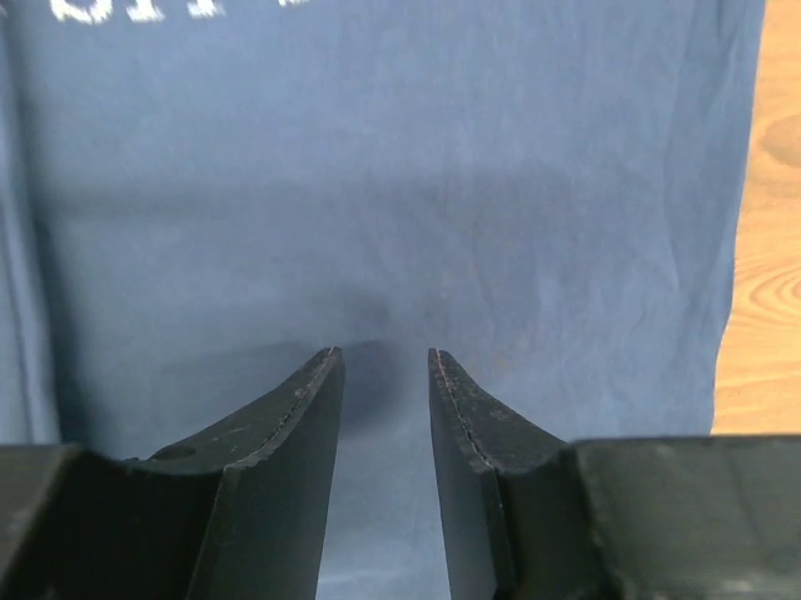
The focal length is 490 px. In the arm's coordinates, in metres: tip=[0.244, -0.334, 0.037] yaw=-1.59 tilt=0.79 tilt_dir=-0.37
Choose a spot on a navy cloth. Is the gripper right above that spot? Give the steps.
Navy cloth: pixel (498, 184)
Going straight down, the gripper lands at: (365, 343)
Error right in the picture ≈ 0.050 m
Error up in the picture ≈ 0.055 m
Picture right, in the arm's axes = (cos(yaw), sin(yaw)) = (cos(-1.59), sin(-1.59)) = (-0.019, -1.000)
Picture up, in the arm's axes = (-sin(yaw), cos(yaw)) = (1.000, -0.019)
Move = error right × picture right + error up × picture up = 0.050 × (-0.019, -1.000) + 0.055 × (1.000, -0.019) = (0.054, -0.051) m
Goal = tip + move = (0.244, -0.334) + (0.054, -0.051) = (0.298, -0.385) m
Distance to move = √(0.054² + (-0.051)²) = 0.074 m
Lined up (within 0.02 m)? 0.074 ≥ 0.02, so no
